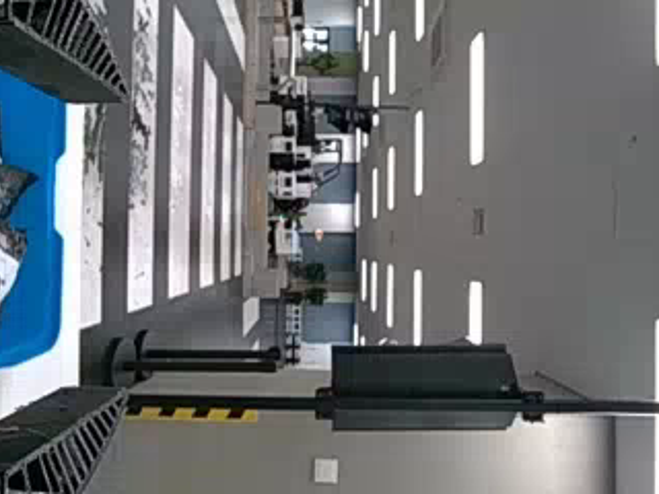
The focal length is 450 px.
Can you tell me whether the surface at (285,64) or the surface at (429,328) is closer to the camera? The surface at (429,328).
distance from camera to the surface at (414,453)? Round it. Around 2.4 m.
Distance from camera to the surface at (182,149) minus distance to the surface at (114,225): what is it? Round it. Around 1.2 m.
Measure the straight-line distance from the surface at (114,225) to the surface at (622,301). Round it. Around 2.7 m.
